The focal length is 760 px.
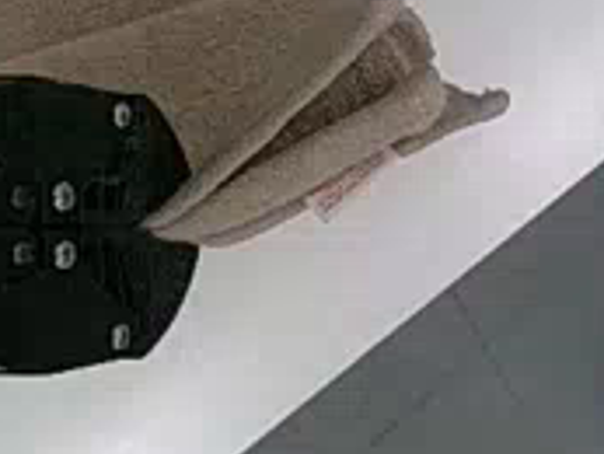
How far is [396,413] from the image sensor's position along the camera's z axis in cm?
153.9

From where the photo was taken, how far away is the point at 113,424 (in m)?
0.42

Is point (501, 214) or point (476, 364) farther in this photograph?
point (476, 364)

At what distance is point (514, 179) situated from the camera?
465 millimetres

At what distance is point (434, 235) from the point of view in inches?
17.98

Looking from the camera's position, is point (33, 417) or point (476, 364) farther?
point (476, 364)

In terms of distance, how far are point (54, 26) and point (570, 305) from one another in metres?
1.51

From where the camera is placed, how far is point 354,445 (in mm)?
1527

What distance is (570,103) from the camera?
0.46 m

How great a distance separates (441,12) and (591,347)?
4.881 feet

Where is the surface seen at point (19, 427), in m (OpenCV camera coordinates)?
(-0.134, 0.098, 0.402)

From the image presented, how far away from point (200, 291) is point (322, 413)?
43.72 inches

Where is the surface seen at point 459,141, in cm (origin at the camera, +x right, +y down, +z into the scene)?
(9.4, -5.1, 44.1)

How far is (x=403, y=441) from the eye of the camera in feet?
5.16

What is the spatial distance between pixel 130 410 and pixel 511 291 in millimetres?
1248

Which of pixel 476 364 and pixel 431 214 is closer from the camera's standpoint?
pixel 431 214

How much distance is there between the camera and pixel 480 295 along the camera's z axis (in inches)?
59.81
